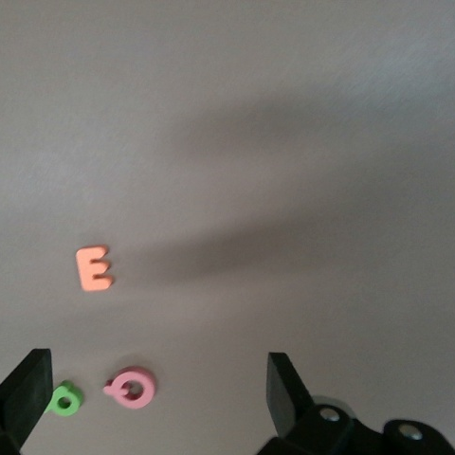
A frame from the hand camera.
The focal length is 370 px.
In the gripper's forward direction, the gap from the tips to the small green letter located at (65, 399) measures one hundred twenty-four millimetres.
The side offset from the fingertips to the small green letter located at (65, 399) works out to eighty-five millimetres to the left.
